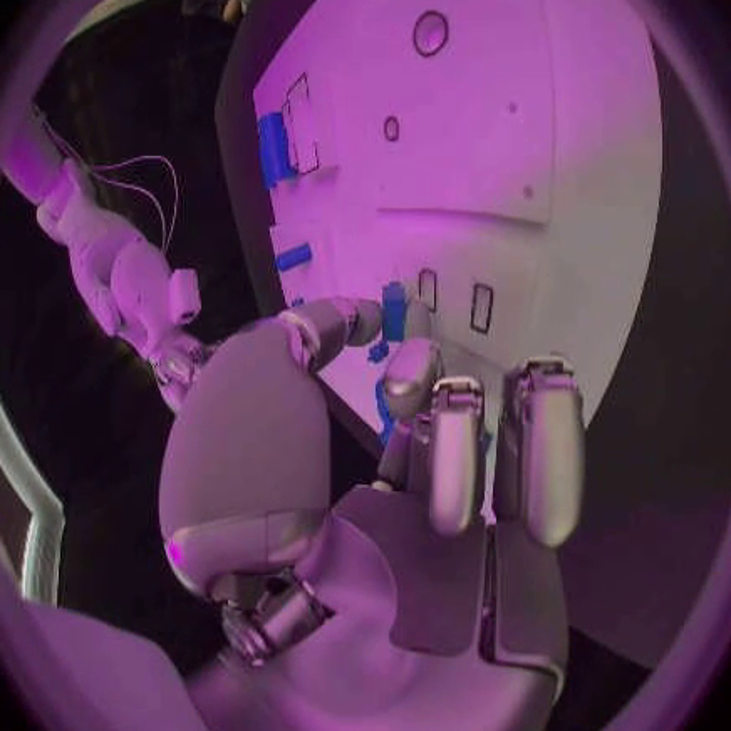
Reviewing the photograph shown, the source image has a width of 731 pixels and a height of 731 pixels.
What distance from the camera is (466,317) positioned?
12.6 centimetres

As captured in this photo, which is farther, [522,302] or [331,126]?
[331,126]

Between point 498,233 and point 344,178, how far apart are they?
124 millimetres

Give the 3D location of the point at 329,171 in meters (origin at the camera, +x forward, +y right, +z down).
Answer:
(0.168, -0.031, -0.133)

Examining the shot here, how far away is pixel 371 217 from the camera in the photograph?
155mm

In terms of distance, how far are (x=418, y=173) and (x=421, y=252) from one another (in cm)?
3.9

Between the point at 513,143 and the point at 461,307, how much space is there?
0.254ft

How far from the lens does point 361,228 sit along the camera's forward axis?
16.7 cm

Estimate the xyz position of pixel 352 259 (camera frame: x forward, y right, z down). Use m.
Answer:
(0.189, -0.011, -0.074)

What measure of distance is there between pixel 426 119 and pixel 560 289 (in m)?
0.098

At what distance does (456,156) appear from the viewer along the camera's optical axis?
0.090 metres

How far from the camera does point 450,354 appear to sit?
152 millimetres

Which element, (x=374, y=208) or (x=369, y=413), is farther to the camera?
(x=369, y=413)

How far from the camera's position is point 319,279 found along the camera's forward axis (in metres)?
0.240

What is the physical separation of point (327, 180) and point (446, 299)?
134 millimetres

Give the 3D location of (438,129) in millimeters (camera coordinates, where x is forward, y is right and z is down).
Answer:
(89, 38, -97)

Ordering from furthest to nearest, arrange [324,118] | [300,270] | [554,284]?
[300,270]
[324,118]
[554,284]

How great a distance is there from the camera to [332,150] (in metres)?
0.147

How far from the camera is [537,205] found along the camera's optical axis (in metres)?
0.074

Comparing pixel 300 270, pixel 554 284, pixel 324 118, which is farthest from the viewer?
pixel 300 270

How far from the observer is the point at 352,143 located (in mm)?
135

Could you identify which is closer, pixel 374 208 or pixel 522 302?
pixel 522 302
